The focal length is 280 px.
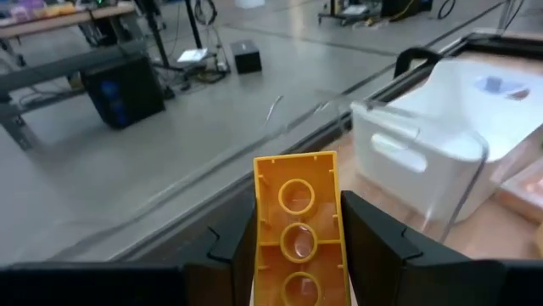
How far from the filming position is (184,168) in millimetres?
1743

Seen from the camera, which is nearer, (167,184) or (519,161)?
(519,161)

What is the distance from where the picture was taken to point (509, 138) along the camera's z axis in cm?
21.7

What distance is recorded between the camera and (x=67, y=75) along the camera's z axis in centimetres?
217.9

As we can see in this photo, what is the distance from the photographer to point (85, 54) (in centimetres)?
213.2

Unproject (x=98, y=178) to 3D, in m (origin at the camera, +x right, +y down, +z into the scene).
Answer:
(-1.138, 0.152, 1.772)

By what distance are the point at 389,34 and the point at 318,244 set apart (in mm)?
3858

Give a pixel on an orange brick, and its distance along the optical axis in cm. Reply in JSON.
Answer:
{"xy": [296, 225], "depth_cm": 8.9}

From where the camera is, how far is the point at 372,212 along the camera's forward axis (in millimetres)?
86

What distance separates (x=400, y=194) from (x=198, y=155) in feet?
5.542

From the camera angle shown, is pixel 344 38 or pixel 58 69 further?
pixel 344 38

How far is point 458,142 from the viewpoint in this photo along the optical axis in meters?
0.222

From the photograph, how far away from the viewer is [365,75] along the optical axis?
252.2 centimetres

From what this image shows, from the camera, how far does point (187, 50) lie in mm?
3297

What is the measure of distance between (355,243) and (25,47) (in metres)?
3.822

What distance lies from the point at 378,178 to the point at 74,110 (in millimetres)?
3228

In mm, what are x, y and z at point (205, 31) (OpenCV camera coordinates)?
(-892, -1625, 3579)

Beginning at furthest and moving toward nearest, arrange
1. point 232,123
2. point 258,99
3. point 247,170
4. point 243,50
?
point 243,50, point 258,99, point 232,123, point 247,170
